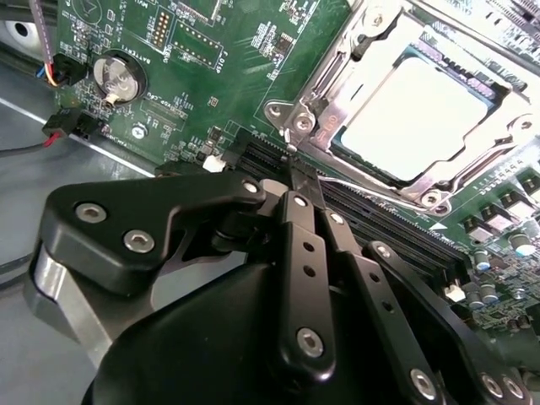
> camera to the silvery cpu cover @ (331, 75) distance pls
approximately 12.4 centimetres
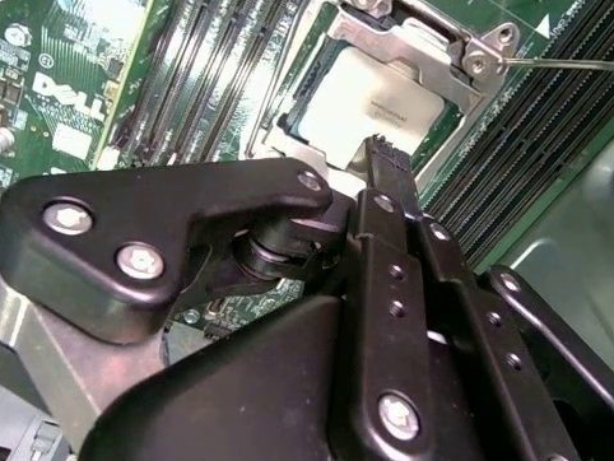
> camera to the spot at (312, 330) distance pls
approximately 8.1 centimetres
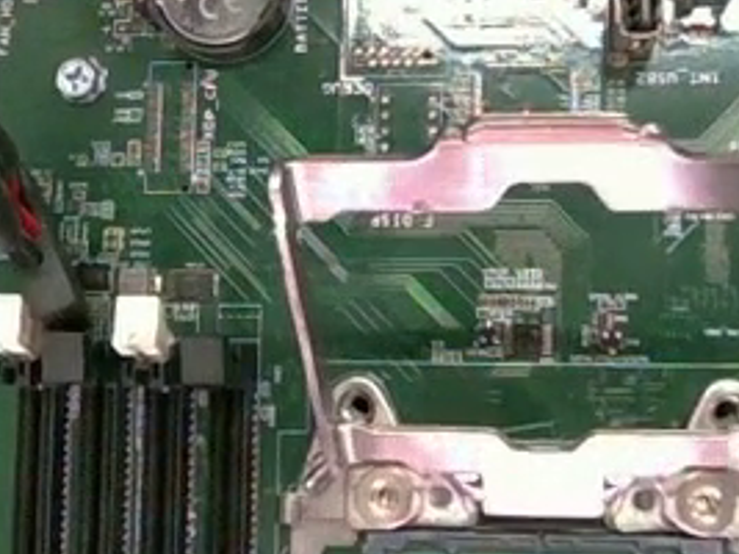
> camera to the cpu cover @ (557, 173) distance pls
approximately 11.3 centimetres
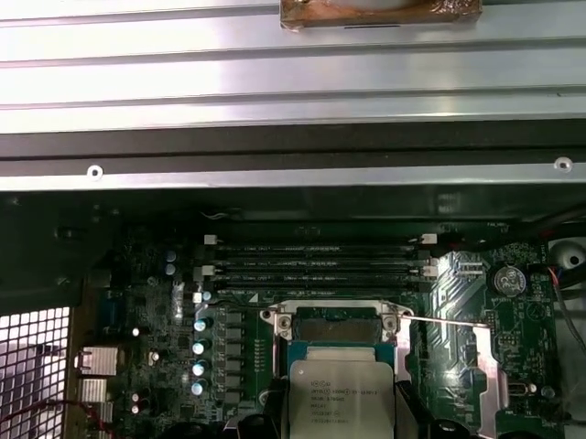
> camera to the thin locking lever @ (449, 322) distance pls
approximately 23.9 centimetres
